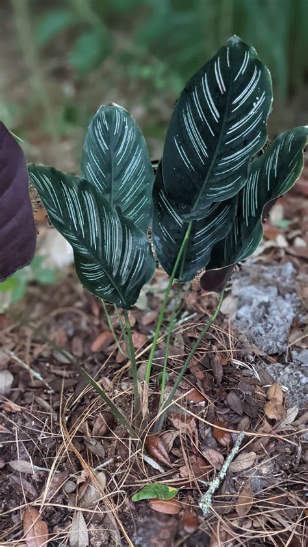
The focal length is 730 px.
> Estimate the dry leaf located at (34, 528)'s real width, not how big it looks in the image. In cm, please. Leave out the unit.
2.4
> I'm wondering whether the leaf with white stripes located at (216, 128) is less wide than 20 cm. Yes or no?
yes
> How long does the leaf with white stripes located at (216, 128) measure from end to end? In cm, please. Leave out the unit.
17.1
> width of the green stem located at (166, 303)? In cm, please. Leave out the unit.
0.4
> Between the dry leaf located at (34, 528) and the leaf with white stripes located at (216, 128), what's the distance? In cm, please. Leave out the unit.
42.3
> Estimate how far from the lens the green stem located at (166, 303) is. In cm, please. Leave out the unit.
71.8
